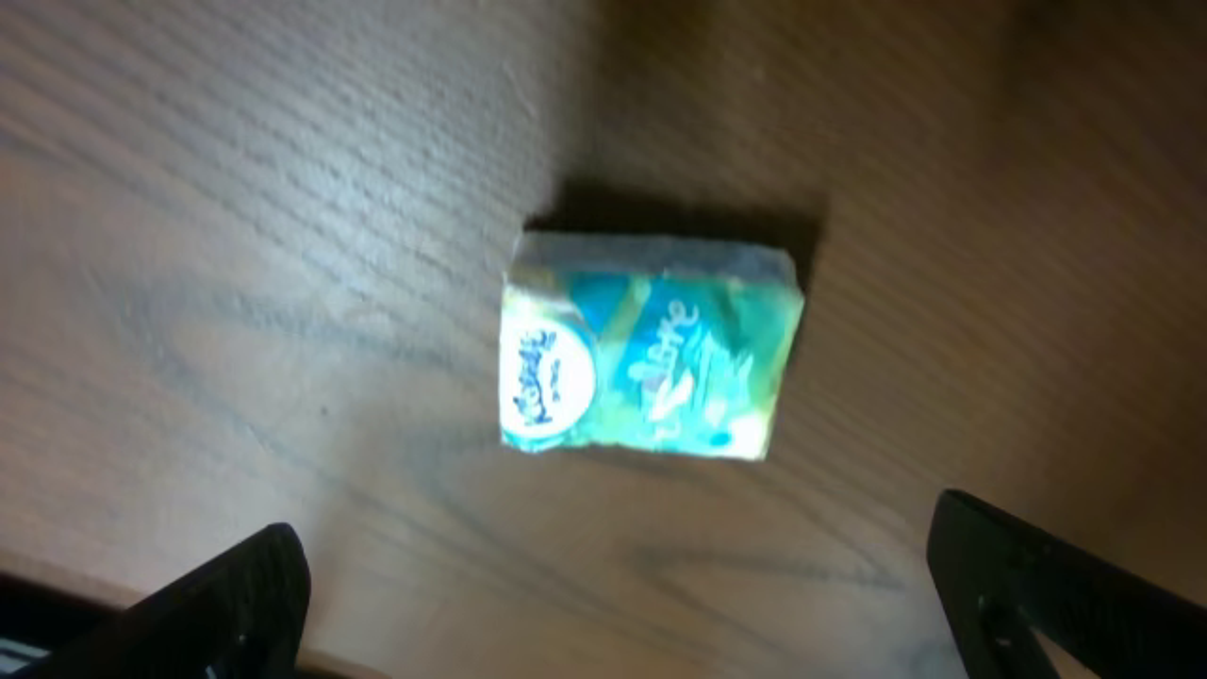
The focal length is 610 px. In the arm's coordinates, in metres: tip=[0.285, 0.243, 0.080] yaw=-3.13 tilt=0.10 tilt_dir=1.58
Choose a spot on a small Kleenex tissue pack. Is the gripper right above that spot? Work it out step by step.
Small Kleenex tissue pack: pixel (651, 319)
Going straight down, the gripper lands at: (599, 361)
Error right in the image ≈ 0.012 m
Error up in the image ≈ 0.009 m
Image right, in the arm's axes = (cos(yaw), sin(yaw)) = (cos(-3.13), sin(-3.13)) = (-1.000, -0.012)
Image up, in the arm's axes = (-sin(yaw), cos(yaw)) = (0.012, -1.000)
Move = error right × image right + error up × image up = 0.012 × (-1.000, -0.012) + 0.009 × (0.012, -1.000) = (-0.012, -0.009) m
Goal = tip + move = (0.285, 0.243) + (-0.012, -0.009) = (0.273, 0.234) m
Distance to move = √((-0.012)² + (-0.009)²) = 0.015 m
Lined up (within 0.02 m)? 0.015 < 0.02, so yes
